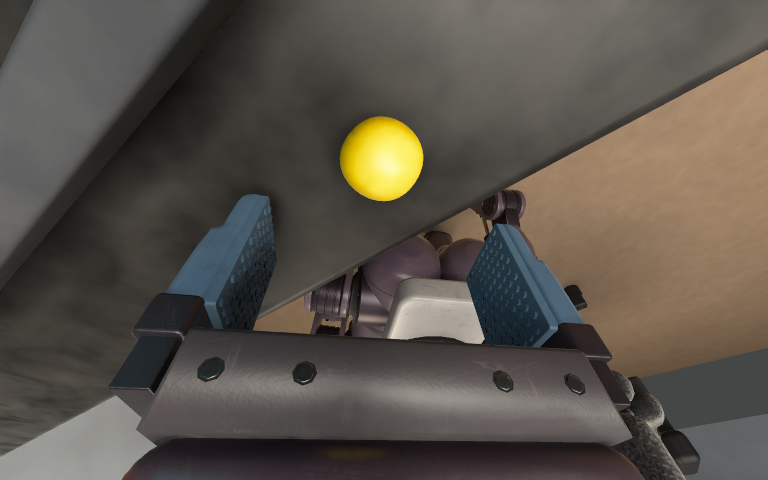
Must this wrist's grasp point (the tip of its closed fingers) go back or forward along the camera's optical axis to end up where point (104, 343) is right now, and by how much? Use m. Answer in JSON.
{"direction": "forward", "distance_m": 0.070}

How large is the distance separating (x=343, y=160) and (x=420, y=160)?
2.6 centimetres

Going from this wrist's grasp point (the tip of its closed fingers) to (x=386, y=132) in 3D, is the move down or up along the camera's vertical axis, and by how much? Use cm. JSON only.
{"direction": "up", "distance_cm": 3.5}

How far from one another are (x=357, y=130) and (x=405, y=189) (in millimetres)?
25

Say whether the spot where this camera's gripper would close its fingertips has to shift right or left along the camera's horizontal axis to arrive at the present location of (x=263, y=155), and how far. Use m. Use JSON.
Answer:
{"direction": "left", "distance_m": 0.046}

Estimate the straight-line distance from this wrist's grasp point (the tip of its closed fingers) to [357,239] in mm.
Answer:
18

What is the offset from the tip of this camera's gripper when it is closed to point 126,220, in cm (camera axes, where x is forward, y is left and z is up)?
(0.1, 11.8, 1.0)

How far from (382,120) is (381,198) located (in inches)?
1.00

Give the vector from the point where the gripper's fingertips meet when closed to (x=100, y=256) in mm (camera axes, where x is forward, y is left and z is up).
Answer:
(15, 144, -7)

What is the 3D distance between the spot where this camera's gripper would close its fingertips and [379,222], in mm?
12

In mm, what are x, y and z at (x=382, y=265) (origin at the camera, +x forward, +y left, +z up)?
(500, 3, -45)

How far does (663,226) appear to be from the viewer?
3.766 feet

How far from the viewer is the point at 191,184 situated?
121 millimetres

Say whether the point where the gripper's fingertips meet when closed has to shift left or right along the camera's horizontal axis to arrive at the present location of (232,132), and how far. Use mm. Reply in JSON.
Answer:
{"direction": "left", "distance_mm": 55}

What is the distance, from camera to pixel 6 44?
0.087 m

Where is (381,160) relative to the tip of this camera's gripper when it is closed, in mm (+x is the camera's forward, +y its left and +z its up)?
(-41, -1, 26)

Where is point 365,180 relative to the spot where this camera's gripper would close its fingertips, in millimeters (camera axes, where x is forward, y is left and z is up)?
(-38, 5, 21)

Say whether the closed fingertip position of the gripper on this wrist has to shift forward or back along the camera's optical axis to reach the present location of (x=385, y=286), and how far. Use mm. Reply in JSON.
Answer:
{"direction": "forward", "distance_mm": 369}

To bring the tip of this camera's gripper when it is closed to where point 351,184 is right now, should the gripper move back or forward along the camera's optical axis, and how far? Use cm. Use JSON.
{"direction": "back", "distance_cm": 3.2}

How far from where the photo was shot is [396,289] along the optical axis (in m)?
0.487
